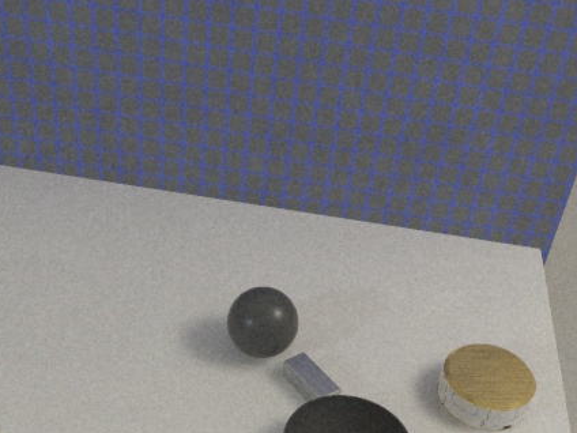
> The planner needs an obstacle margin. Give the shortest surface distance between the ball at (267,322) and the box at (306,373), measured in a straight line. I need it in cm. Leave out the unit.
0.9
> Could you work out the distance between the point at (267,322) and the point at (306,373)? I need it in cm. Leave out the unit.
5.9
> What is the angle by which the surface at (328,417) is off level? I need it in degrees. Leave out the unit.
51
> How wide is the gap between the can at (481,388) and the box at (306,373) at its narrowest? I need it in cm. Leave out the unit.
9.4
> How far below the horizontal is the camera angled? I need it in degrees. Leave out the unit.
34
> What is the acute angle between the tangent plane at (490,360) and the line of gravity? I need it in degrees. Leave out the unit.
90
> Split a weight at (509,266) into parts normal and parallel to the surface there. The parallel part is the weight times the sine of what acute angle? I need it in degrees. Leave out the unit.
0
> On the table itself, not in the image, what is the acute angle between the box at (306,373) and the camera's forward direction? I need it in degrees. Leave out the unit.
40
